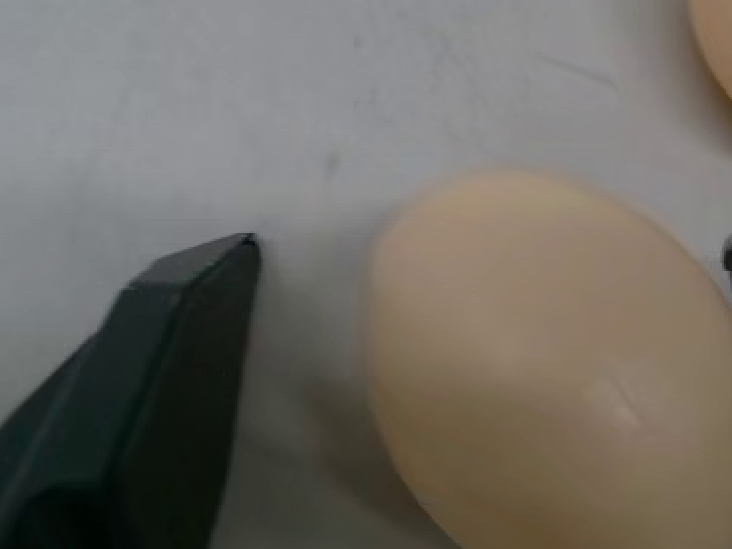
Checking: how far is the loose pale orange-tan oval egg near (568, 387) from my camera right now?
Approximately 7.3 cm
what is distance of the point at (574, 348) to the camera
Approximately 7.4 cm
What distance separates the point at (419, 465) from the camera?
Approximately 8.2 cm
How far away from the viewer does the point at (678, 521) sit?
Approximately 7.3 cm
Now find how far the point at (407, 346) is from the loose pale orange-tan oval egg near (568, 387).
Approximately 1.6 cm
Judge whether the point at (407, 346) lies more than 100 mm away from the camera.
No
